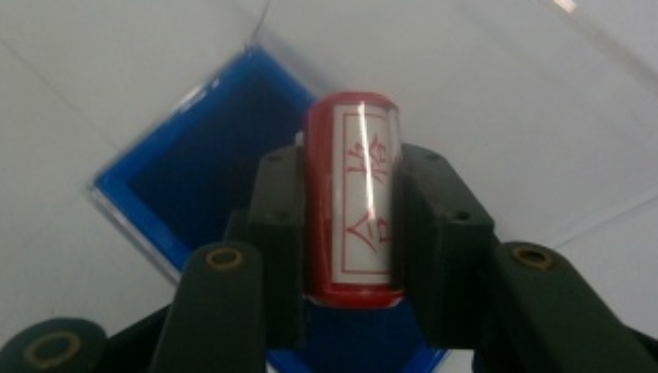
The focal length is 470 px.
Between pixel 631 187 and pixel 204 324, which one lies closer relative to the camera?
pixel 204 324

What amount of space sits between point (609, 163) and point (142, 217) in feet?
0.675

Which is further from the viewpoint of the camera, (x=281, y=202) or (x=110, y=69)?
(x=110, y=69)

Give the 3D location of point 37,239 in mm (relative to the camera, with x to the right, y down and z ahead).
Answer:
(-109, 20, 170)

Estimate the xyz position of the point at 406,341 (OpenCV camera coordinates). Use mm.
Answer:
(27, 55, 170)

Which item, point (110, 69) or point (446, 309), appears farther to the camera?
point (110, 69)

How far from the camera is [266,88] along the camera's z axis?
0.184 meters

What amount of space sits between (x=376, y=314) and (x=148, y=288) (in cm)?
8.5

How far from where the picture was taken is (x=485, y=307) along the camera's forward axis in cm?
7.7

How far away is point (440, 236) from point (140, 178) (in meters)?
0.125

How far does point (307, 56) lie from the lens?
0.677 ft

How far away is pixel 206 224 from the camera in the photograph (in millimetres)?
168

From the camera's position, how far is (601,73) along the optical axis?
231 millimetres

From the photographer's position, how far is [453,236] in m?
0.076

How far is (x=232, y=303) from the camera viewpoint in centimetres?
6.2

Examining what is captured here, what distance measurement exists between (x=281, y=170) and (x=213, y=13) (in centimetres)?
13.8

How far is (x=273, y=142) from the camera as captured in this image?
180 millimetres

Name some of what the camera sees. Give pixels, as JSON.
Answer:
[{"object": "open clear box", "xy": [498, 39]}]
